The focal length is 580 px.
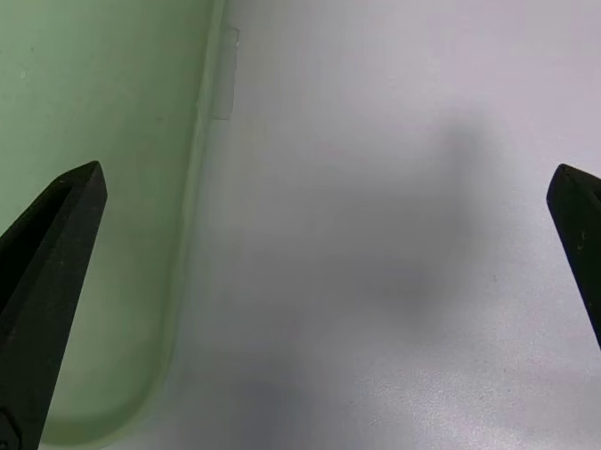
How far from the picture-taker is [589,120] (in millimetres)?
181

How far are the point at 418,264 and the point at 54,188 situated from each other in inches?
4.59

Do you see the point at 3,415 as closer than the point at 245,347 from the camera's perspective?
Yes

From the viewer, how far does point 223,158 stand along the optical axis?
0.19m

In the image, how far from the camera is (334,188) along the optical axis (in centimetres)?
18.6

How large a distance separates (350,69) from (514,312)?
0.09 m

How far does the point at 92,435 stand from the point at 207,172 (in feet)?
0.31

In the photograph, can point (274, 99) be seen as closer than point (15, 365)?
No

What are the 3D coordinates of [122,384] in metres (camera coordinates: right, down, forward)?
(-0.059, 0.053, 0.189)

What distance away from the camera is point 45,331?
8.8 cm

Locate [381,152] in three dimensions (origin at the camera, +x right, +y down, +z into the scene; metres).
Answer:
(0.026, -0.023, 0.185)

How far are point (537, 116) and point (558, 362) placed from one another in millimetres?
76

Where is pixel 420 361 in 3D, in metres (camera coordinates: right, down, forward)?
(0.037, 0.043, 0.184)

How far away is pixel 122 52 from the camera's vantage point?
0.628 ft

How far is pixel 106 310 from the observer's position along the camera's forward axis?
0.19 m

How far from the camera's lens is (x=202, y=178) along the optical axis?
0.622 feet

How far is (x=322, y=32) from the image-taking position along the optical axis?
18.7 cm

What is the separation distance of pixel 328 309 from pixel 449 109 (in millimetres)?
74

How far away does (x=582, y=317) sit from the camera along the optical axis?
18.0 centimetres

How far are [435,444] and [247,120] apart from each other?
119 mm
